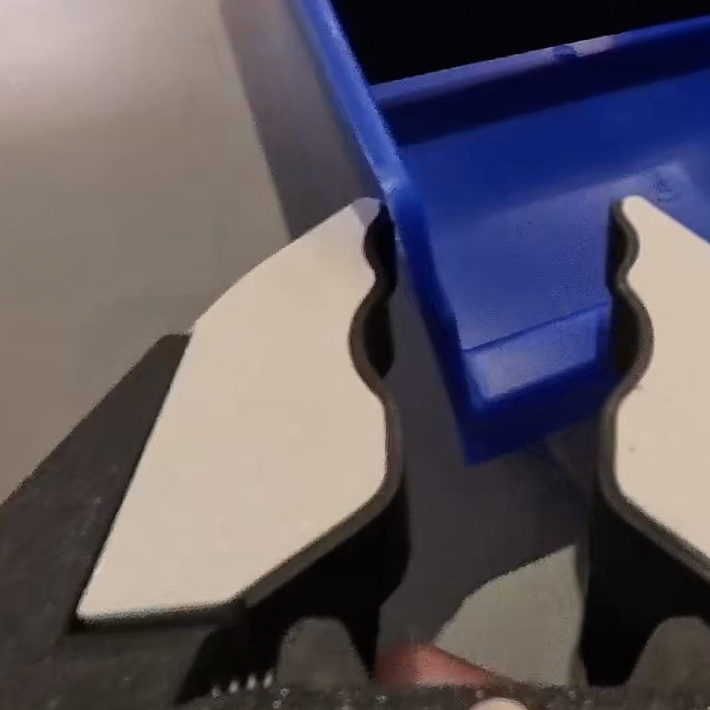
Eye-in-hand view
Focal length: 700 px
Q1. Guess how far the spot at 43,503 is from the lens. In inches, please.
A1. 3.2 inches.

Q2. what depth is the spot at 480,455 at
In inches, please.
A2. 6.1 inches.

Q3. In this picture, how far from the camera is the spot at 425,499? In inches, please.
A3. 7.2 inches.

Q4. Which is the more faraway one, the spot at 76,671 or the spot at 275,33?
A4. The spot at 275,33.

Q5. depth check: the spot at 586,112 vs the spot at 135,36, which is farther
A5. The spot at 135,36.

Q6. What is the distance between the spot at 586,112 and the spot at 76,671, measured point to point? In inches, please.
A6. 9.0 inches.

